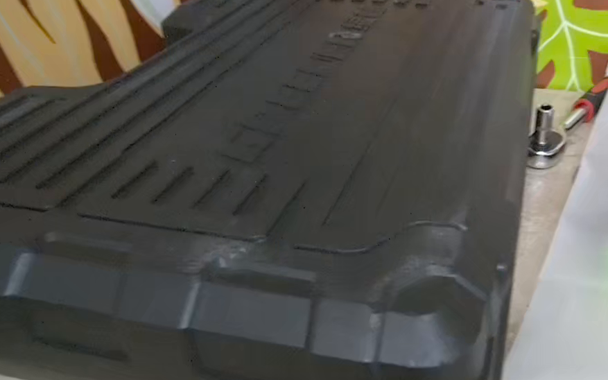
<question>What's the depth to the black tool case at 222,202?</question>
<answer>~8 inches</answer>
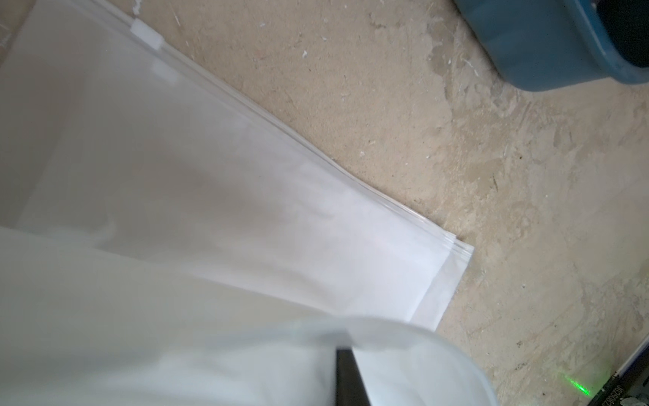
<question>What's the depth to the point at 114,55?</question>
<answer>~5 inches</answer>
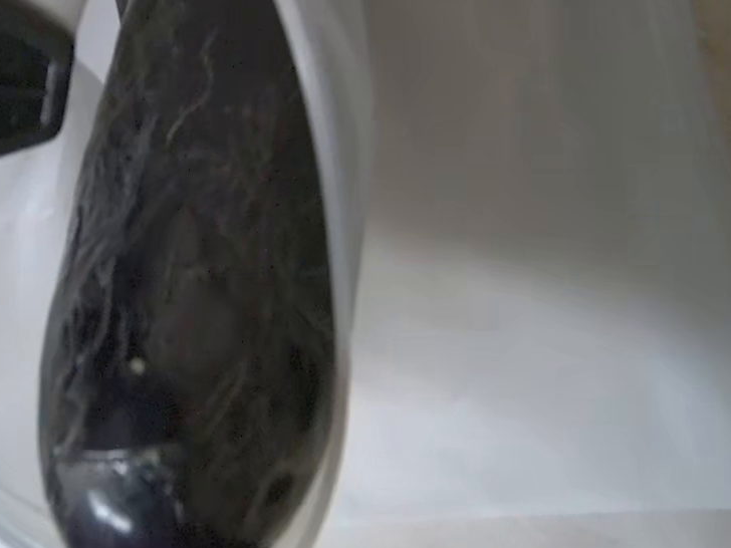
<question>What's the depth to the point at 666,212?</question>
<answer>~8 inches</answer>
